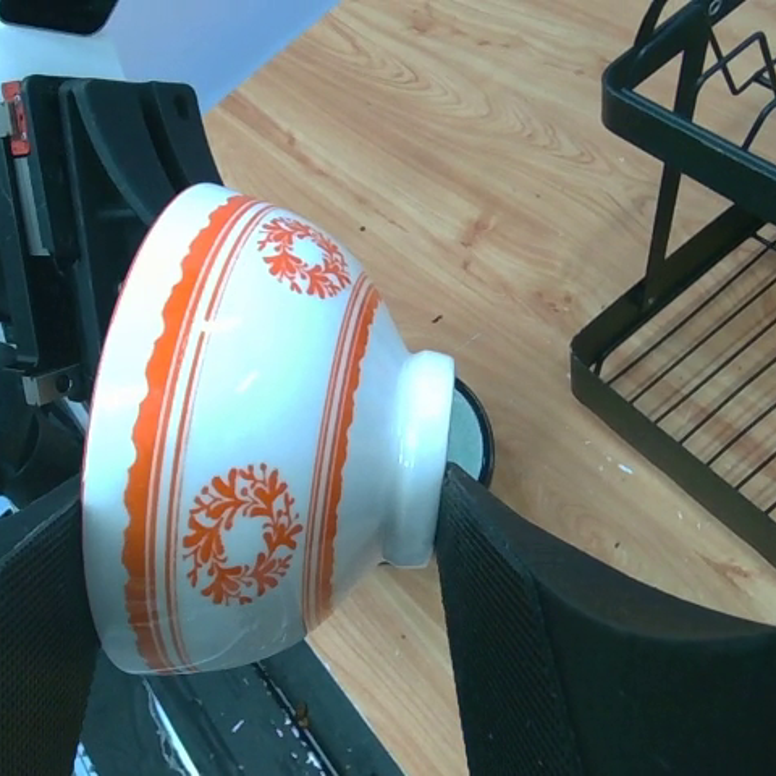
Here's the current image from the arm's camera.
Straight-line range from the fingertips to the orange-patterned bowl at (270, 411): 0.04 metres.
